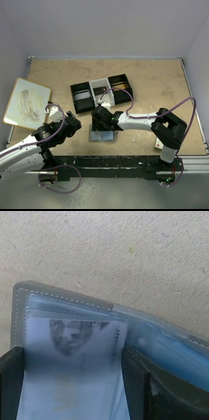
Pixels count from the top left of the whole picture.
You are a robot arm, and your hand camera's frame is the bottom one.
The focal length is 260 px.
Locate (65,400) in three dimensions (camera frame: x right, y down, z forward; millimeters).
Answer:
(-24, 53, 160)

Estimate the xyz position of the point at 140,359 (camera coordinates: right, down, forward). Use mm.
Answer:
(16, 21, 123)

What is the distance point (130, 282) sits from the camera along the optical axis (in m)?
0.140

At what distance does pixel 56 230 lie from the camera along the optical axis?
0.456ft

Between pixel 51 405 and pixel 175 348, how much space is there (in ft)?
0.277

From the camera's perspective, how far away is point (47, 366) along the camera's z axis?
0.499ft

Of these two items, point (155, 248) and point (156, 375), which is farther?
point (155, 248)

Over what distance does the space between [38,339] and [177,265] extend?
3.27 inches

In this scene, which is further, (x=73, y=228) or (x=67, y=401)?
(x=67, y=401)

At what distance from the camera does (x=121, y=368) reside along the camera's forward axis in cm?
15.3

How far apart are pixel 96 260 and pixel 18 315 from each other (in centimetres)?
6.4

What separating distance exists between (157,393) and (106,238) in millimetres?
81

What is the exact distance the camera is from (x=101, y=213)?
0.131m

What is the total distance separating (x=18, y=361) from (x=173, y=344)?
0.078 m

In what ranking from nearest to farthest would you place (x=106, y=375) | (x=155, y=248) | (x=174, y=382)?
(x=174, y=382), (x=155, y=248), (x=106, y=375)

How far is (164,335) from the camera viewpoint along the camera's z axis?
140 mm

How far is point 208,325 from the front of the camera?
0.453 ft

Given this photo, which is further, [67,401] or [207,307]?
[67,401]

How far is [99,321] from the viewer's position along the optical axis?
0.141 meters

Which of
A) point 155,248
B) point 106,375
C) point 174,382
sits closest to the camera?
point 174,382

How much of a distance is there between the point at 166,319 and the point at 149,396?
0.181 feet

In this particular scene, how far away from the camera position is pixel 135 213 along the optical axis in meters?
0.127

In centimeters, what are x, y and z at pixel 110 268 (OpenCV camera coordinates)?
(0.3, -2.5, 14.0)
